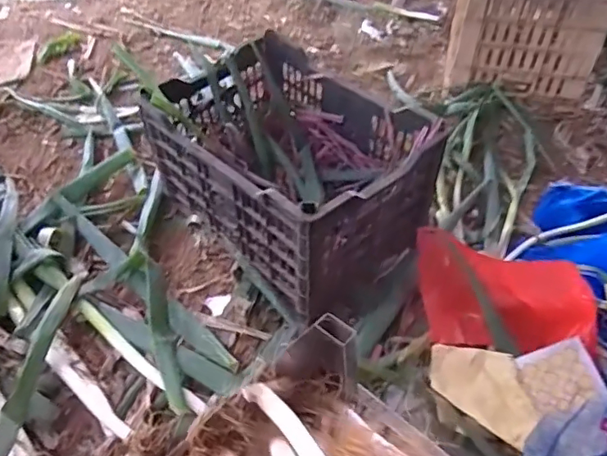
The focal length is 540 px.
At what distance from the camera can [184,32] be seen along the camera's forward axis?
166.9cm

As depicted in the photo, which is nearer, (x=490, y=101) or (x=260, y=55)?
(x=260, y=55)

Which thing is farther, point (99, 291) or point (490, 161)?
point (490, 161)

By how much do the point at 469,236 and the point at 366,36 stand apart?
81.7cm

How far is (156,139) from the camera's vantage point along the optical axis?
992 millimetres

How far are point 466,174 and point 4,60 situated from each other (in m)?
1.265

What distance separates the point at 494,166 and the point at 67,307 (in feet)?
2.979

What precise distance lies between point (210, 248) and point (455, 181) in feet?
1.770

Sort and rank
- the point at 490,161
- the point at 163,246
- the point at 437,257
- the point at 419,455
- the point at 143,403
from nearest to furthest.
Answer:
the point at 419,455
the point at 143,403
the point at 437,257
the point at 163,246
the point at 490,161

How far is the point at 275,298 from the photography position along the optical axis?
0.940m

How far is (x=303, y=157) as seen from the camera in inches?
43.10

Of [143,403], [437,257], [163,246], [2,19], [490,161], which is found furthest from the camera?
[2,19]

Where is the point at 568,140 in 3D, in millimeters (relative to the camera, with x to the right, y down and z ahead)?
(623, -205, 1258)

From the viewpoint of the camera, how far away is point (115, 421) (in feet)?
2.568

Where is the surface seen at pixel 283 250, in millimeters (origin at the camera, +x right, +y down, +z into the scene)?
(-33, 37, 875)

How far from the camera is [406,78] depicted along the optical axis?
1.476m

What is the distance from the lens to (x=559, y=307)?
2.736 ft

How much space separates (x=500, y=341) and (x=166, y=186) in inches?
27.94

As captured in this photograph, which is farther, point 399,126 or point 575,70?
point 575,70

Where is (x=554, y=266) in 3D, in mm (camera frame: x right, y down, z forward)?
(395, 61, 841)

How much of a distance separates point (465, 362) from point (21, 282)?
0.783 metres

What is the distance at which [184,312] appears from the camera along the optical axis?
3.080 ft

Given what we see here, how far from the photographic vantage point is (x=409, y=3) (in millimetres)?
1710
